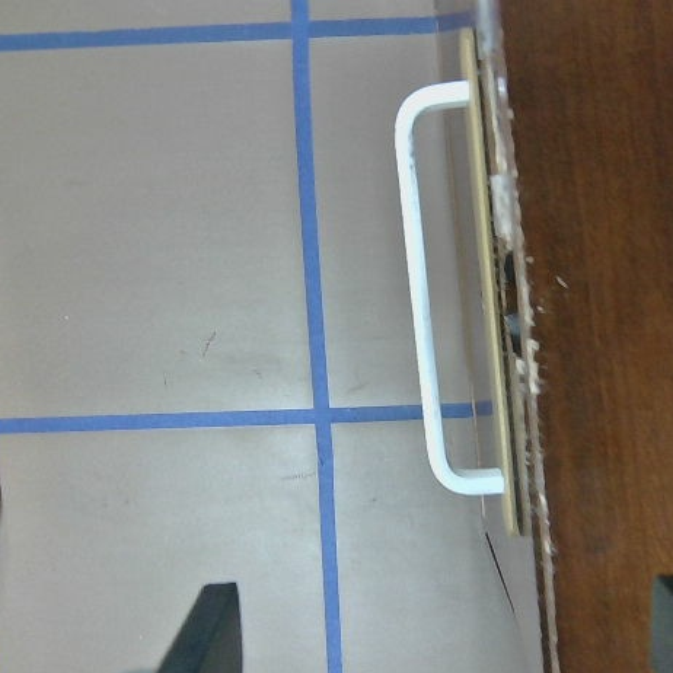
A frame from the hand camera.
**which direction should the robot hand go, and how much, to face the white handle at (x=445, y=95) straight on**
Right by 0.4 inches, up by 5.8 inches

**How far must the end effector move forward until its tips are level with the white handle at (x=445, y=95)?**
About 4.9 inches

